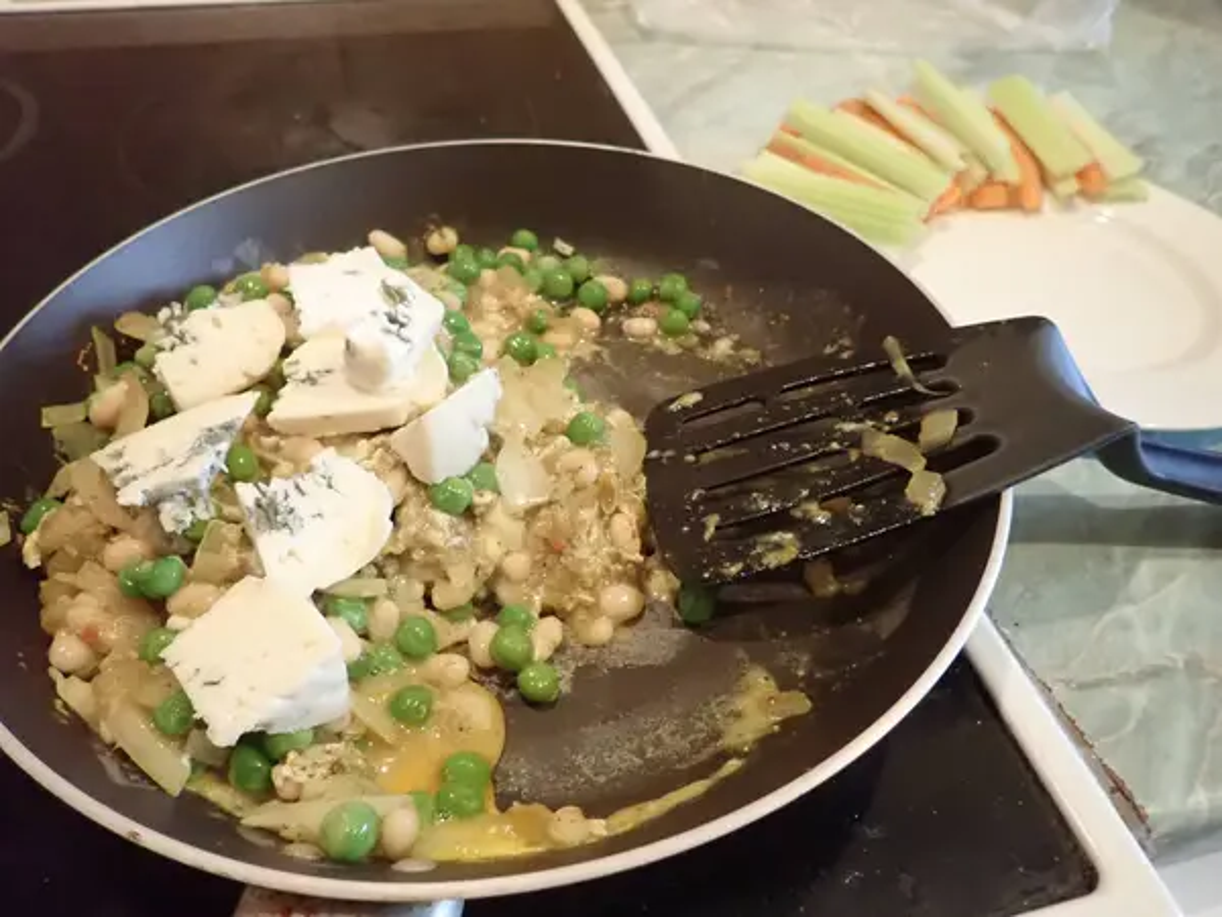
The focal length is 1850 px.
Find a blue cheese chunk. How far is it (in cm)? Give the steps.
Pixel: (261, 663)
Edge pixels: (163, 653), (347, 671)
Size in the image = sqrt((347 - 163)^2 + (671 - 653)^2) = 185 px
Real size ≈ 4.4 cm
Depth = focal length * real size / size in the image = 1850 * 4.4 / 185 = 44.0 cm
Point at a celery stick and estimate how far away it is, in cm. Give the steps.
Pixel: (842, 200)
Edge pixels: (746, 164), (921, 229)
Size in the image = sqrt((921 - 746)^2 + (229 - 164)^2) = 187 px
Real size ≈ 6.4 cm
Depth = focal length * real size / size in the image = 1850 * 6.4 / 187 = 63.3 cm
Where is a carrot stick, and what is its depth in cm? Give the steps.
Pixel: (1025, 172)
Edge pixels: (998, 113), (1037, 212)
Size in the image = sqrt((1037 - 998)^2 + (212 - 113)^2) = 106 px
Real size ≈ 3.7 cm
Depth = focal length * real size / size in the image = 1850 * 3.7 / 106 = 64.6 cm
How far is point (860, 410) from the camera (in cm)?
49.5
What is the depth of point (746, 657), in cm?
48.7
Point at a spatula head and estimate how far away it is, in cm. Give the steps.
Pixel: (817, 469)
Edge pixels: (650, 502), (1082, 384)
Size in the image = sqrt((1082 - 650)^2 + (502 - 384)^2) = 448 px
Real size ≈ 11.8 cm
Depth = focal length * real size / size in the image = 1850 * 11.8 / 448 = 48.7 cm
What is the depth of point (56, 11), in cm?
73.4
